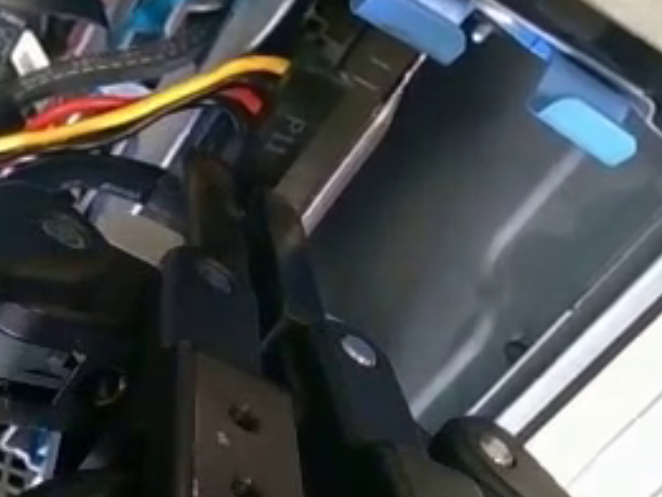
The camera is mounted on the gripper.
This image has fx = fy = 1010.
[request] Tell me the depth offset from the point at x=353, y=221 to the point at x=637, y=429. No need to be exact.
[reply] 171mm
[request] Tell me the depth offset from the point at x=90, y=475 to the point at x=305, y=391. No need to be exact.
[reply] 29mm
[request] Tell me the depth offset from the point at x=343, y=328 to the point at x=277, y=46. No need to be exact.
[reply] 25mm
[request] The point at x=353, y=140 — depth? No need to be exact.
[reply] 152mm
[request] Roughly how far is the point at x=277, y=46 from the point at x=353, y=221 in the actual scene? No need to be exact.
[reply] 110mm
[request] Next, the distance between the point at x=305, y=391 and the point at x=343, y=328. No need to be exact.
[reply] 14mm
